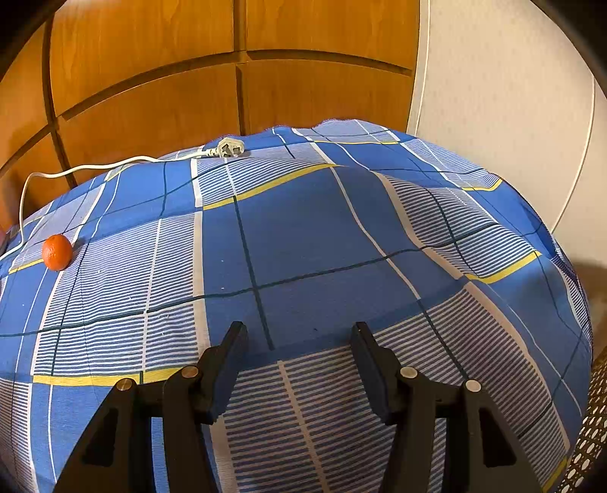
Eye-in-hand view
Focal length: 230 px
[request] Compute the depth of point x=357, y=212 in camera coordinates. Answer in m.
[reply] 0.195
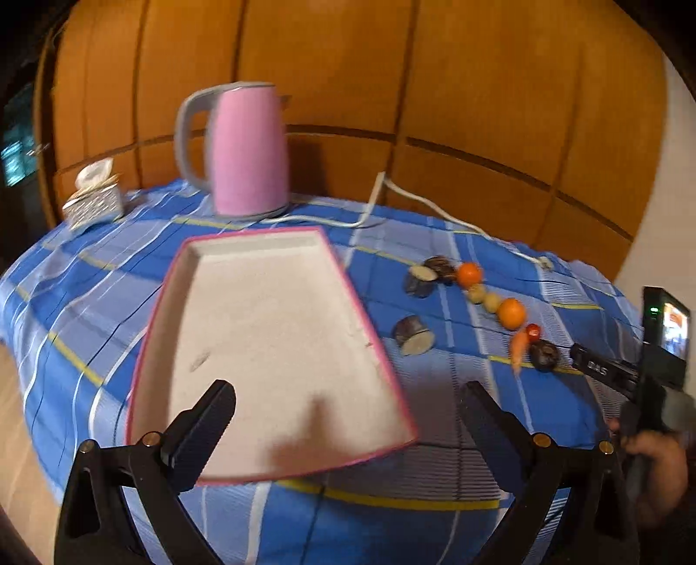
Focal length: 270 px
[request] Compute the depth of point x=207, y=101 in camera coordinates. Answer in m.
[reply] 0.286
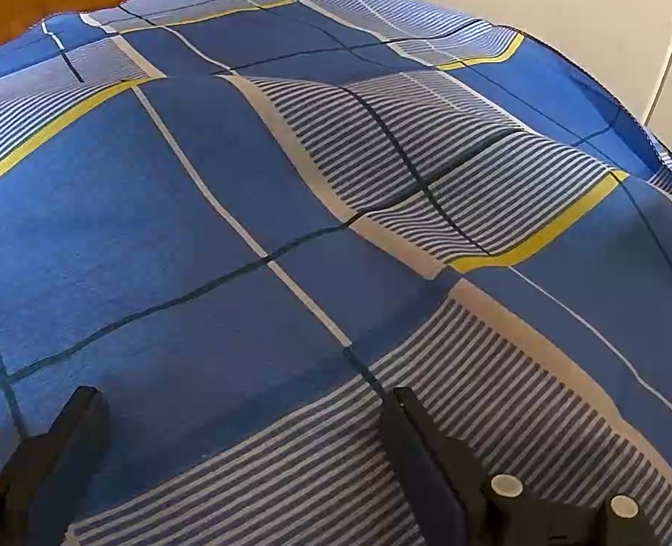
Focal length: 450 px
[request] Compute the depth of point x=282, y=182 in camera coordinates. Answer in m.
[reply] 0.179
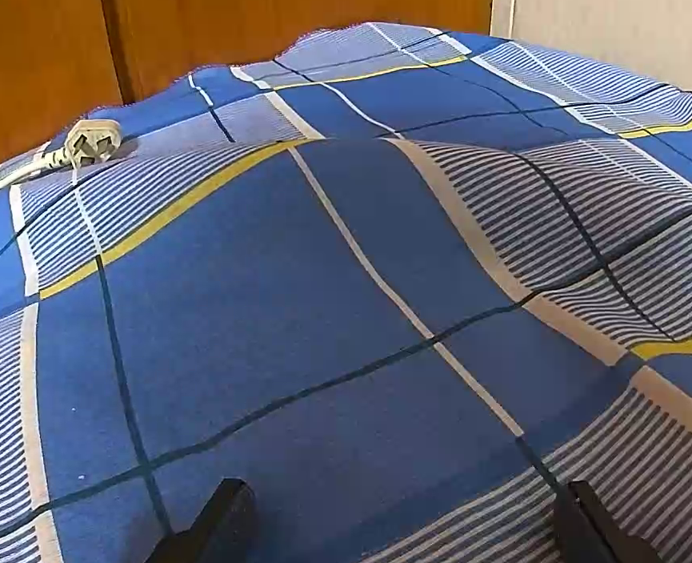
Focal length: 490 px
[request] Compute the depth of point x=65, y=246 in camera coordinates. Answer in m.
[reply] 0.205
